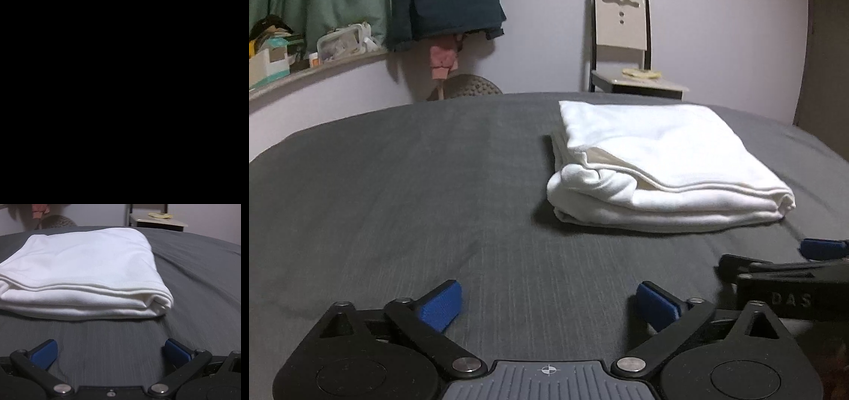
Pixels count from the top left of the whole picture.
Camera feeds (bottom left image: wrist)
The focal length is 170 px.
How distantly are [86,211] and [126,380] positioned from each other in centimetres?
166.0

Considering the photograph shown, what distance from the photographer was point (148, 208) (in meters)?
1.441

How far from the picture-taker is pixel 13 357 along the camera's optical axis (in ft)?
0.243

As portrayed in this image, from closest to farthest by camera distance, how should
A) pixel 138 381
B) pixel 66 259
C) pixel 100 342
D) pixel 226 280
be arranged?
1. pixel 138 381
2. pixel 100 342
3. pixel 66 259
4. pixel 226 280

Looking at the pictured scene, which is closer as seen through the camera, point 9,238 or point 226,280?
point 226,280

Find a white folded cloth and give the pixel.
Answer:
[72, 274]

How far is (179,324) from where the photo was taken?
166 millimetres

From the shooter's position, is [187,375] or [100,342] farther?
[100,342]

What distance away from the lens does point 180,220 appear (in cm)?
150.5

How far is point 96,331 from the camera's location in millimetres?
157

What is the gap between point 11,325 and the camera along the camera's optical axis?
0.151 m

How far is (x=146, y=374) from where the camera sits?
123 millimetres

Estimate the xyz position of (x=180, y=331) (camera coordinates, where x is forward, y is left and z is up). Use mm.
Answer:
(159, -60, -29)

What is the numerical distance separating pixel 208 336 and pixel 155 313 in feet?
0.206

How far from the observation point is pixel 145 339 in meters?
0.152

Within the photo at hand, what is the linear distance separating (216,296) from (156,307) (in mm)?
110

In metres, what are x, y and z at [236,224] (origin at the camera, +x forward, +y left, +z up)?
(1.487, -1.393, 0.927)

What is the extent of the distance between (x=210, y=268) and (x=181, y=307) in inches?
6.29
